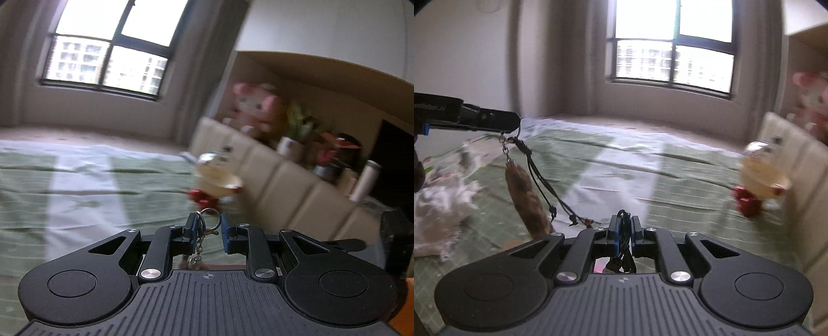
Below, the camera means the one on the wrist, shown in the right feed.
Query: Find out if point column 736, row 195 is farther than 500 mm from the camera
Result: Yes.
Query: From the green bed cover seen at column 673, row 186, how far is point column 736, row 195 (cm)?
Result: Best guess: 26.8 cm.
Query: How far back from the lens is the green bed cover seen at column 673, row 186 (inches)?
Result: The camera is 28.7 in from the green bed cover seen at column 673, row 186.
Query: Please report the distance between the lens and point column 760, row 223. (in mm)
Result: I'd say 547 mm.
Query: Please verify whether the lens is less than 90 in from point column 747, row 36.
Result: Yes.
